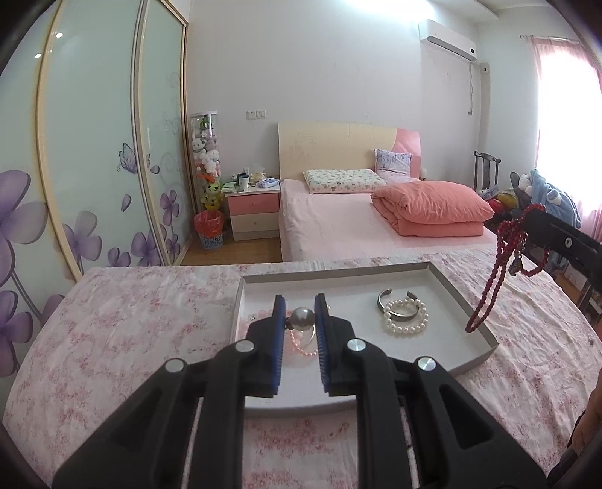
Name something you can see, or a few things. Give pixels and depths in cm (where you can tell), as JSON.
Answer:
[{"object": "white pearl bracelet", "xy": [408, 324]}, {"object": "silver bangle", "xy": [399, 307]}, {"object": "grey tray", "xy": [444, 278], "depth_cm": 32.8}, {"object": "bed", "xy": [376, 222], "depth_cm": 134.2}]

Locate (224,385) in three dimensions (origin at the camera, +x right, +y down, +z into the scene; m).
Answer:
(-0.022, 0.042, 0.057)

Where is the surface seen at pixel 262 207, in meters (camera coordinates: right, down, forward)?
(-0.324, -0.322, 1.927)

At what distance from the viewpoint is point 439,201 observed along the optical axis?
1101 mm

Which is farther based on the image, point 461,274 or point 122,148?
point 122,148

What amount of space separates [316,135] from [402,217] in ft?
4.040

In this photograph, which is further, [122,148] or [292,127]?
[292,127]

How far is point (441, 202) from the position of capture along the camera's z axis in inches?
43.11

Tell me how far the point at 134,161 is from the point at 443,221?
1835mm

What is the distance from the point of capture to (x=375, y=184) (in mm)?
1780

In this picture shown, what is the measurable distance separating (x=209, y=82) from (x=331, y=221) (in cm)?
173.8

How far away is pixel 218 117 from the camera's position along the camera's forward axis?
182.5 cm

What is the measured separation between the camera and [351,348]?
0.249 feet

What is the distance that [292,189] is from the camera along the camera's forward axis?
186.5 centimetres

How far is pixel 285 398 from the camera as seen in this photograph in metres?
0.203

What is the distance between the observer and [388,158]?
1.999 m

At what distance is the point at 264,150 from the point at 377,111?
1200mm
